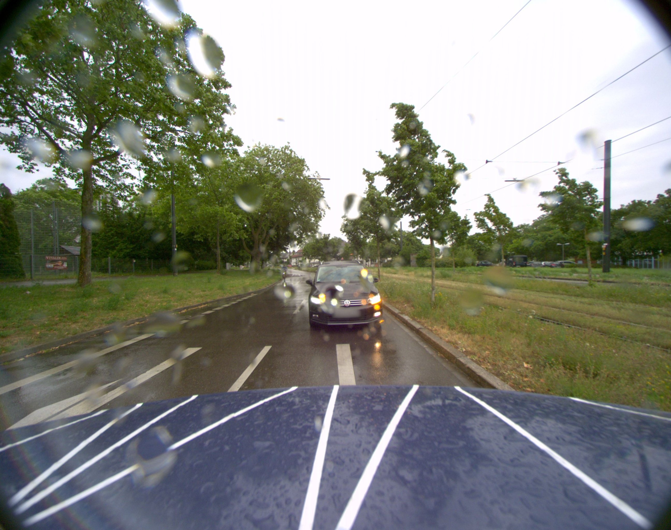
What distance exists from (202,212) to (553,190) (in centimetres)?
2326

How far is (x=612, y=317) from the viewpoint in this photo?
633 cm

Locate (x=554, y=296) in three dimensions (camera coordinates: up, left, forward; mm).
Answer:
(-1299, -9694, 10469)

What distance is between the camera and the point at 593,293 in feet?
31.8

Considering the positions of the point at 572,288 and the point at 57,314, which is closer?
the point at 57,314

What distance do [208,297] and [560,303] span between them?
1444 centimetres

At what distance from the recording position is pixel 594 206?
449 inches

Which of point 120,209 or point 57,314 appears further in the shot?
point 120,209

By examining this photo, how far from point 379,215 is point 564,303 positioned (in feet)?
30.3

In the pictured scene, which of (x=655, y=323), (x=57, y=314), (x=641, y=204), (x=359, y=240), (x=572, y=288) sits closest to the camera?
(x=655, y=323)

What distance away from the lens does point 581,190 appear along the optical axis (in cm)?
1171

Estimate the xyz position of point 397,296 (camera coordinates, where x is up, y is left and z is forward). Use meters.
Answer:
(-1.16, -2.48, 9.63)

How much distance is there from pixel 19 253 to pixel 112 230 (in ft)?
22.6

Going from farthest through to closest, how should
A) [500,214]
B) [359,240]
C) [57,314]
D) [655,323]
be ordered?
[359,240], [500,214], [57,314], [655,323]

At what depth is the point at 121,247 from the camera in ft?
67.0

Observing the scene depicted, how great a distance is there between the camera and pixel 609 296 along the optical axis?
9.40 meters

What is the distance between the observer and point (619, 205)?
1377 inches

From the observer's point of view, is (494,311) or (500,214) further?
(500,214)

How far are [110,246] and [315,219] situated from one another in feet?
71.7

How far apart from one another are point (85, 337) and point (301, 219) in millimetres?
23648

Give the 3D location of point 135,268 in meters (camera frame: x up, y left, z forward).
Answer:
(-0.06, 18.60, 21.75)

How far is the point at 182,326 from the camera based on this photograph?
6.84m

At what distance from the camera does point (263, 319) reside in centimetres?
744
